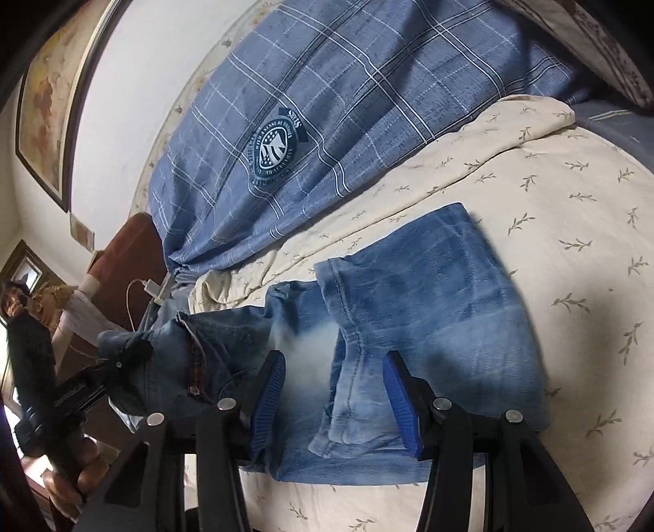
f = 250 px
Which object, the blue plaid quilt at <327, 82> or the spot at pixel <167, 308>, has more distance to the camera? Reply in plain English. The spot at pixel <167, 308> is farther.
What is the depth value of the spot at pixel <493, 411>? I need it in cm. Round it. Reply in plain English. Around 10 cm.
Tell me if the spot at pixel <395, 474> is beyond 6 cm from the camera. yes
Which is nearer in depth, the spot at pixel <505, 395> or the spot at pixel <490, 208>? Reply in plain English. The spot at pixel <505, 395> is nearer.
